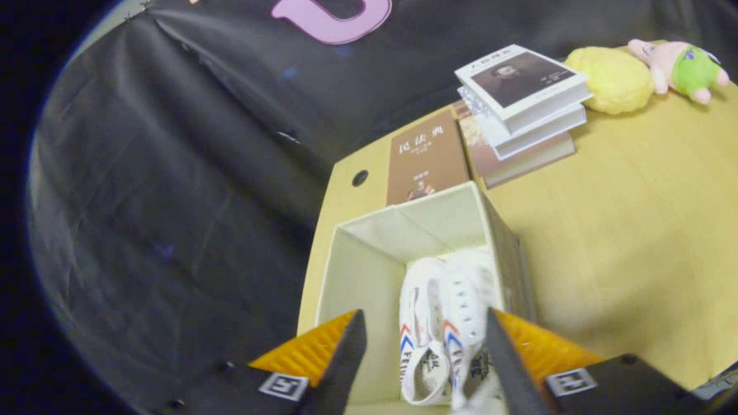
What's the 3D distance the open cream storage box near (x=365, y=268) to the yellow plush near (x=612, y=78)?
517 mm.
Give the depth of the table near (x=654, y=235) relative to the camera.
193 mm.
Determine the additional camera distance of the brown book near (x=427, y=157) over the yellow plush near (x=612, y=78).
273 mm.
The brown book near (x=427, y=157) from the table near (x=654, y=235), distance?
432 mm.
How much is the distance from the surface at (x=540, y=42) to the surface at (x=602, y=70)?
368 mm.
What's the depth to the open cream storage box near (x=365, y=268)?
356 mm.
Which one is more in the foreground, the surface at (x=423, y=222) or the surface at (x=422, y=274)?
The surface at (x=423, y=222).
